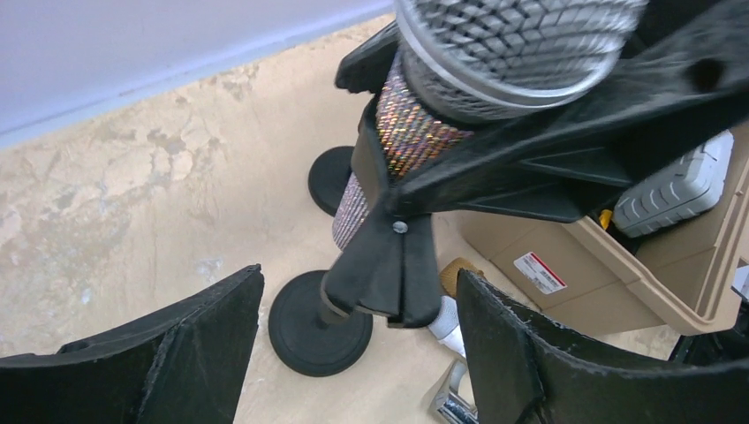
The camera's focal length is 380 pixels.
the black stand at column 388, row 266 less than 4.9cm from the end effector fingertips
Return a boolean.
true

